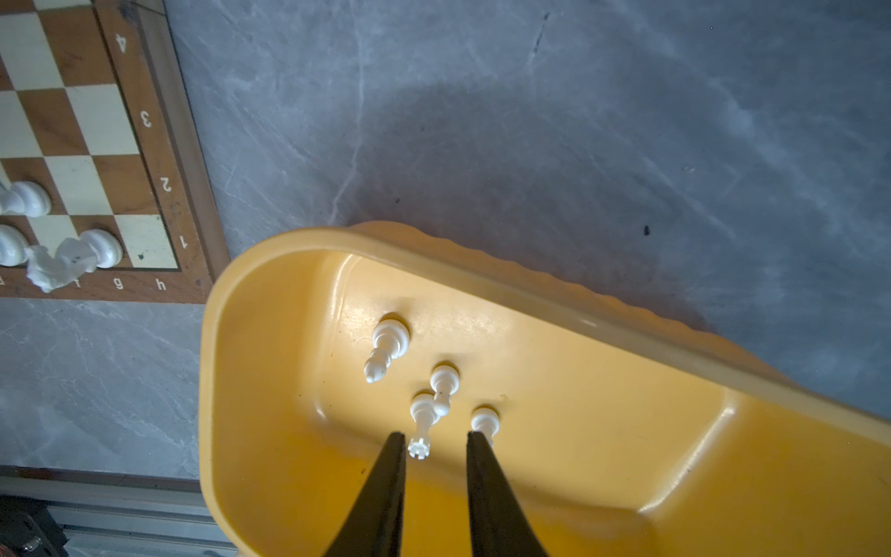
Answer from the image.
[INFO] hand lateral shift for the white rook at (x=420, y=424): Left: 0.6 cm.
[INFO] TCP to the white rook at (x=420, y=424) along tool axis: 5.3 cm.
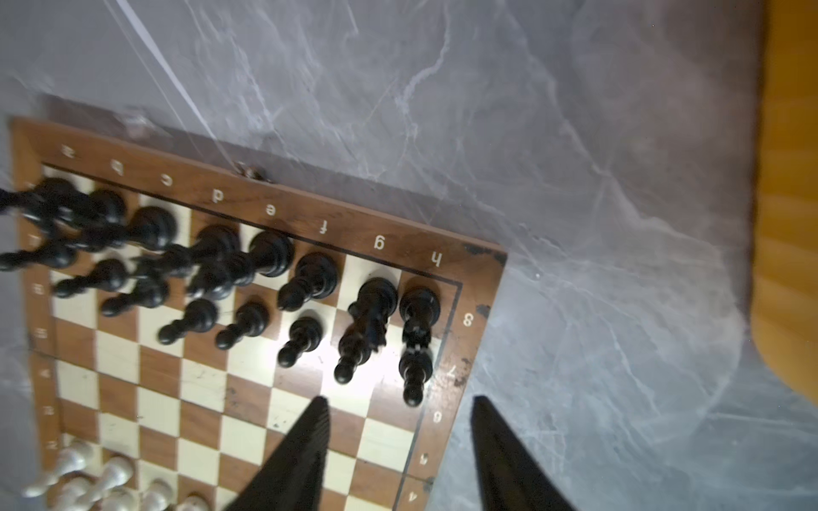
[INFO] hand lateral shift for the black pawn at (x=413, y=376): Right: 0.7 cm.
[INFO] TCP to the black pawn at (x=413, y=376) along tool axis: 1.5 cm.
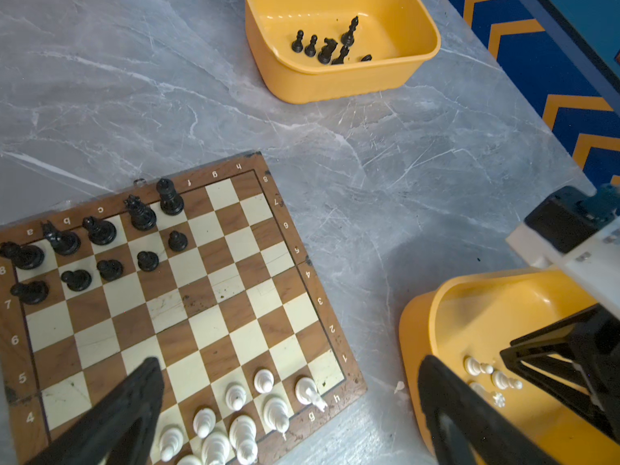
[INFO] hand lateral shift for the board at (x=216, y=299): Left: 6.4 cm.
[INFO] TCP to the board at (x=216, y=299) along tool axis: 12.1 cm.
